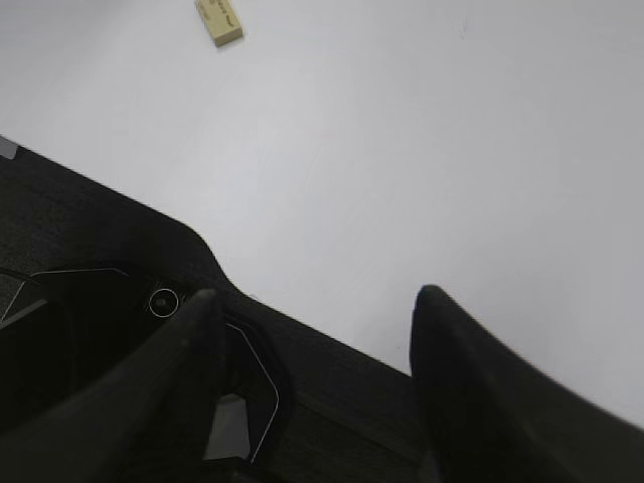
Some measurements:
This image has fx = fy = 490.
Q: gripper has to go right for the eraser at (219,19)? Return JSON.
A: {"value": false}
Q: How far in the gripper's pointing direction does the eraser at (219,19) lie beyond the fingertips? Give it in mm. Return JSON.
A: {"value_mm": 265}
